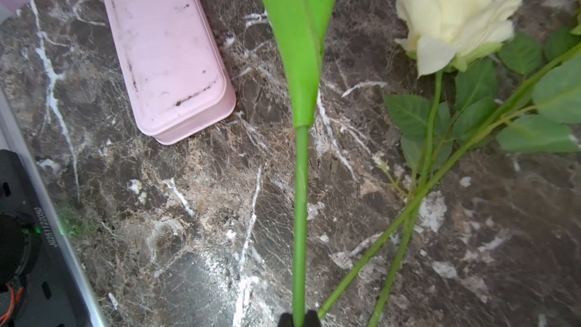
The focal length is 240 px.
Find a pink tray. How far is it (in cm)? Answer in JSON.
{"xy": [177, 81], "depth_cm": 21.0}
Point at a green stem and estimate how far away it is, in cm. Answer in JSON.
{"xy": [301, 131], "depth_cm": 8.5}
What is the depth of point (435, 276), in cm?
18.5
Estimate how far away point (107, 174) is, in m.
0.238
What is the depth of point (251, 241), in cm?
20.8
